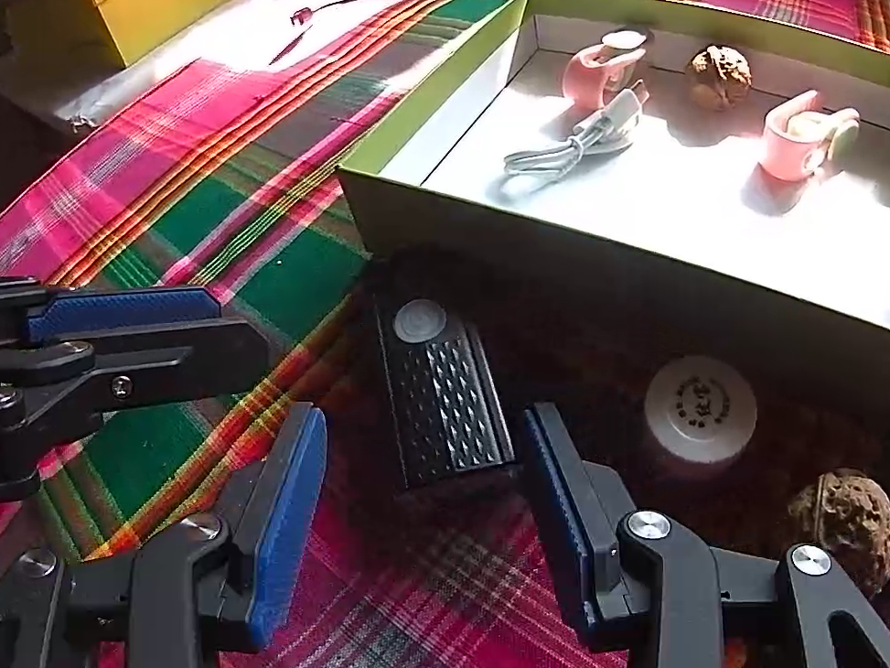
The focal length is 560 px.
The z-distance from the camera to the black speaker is 121 millimetres.
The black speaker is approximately 23 millimetres in width.
